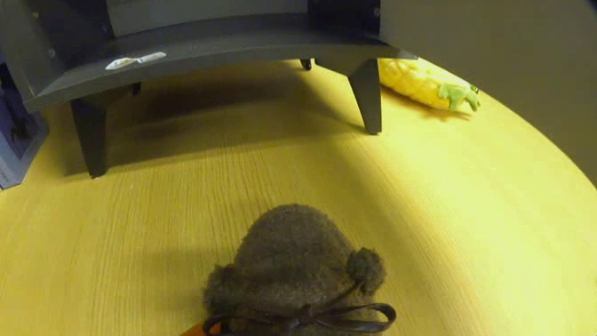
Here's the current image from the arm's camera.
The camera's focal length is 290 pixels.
Input: is the spot near (425, 84) more distant from the lens than the surface at (228, 158)
(yes/no)
Output: yes
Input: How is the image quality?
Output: Slightly blurry, with a yellowish cast
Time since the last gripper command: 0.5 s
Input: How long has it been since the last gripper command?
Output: It has been 0.5 s since the last gripper command.
Input: Verify: the surface at (386, 77) has smaller depth from the camera than the spot near (296, 280). (yes/no)
Output: no
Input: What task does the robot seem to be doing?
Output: Possibly handling a fuzzy brown item
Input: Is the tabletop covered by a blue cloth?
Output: No, the tabletop is bare.
